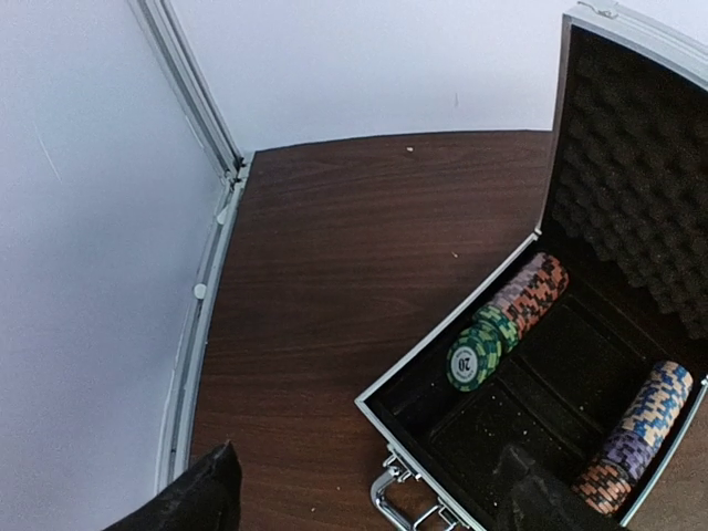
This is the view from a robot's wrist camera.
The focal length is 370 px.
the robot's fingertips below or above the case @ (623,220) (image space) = below
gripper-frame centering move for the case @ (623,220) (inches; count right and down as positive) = [7.0, -1.3]
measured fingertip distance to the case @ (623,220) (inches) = 9.2
